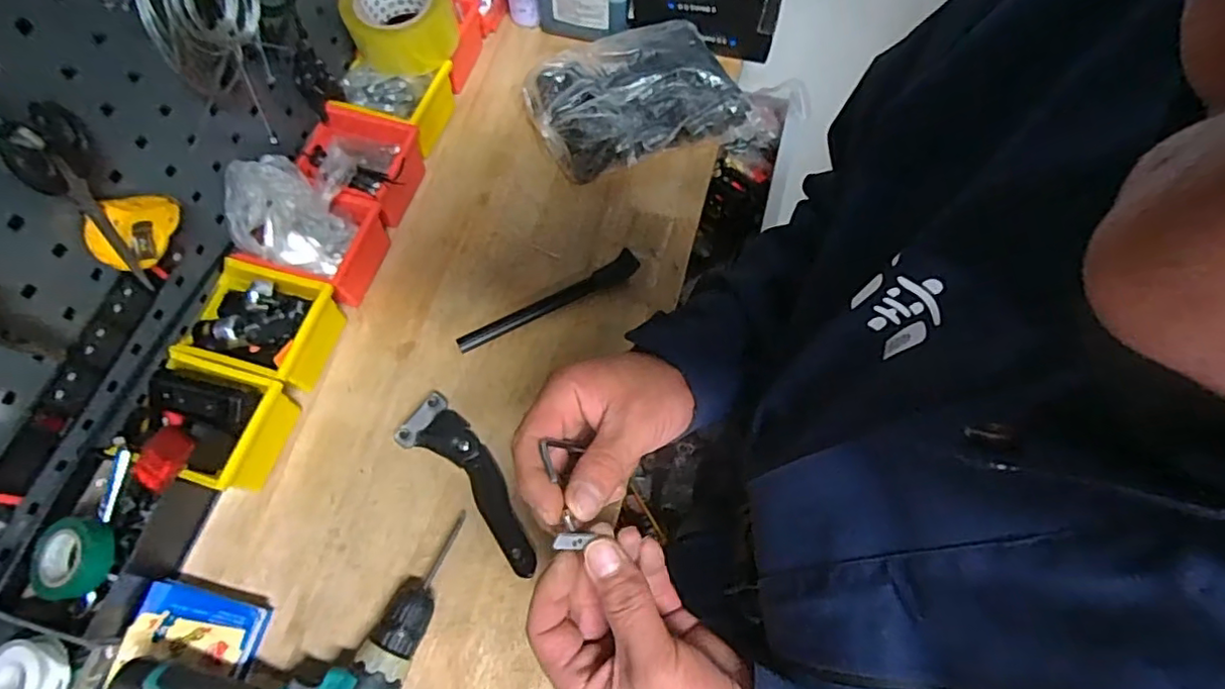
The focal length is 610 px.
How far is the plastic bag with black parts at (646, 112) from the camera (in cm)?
75.4
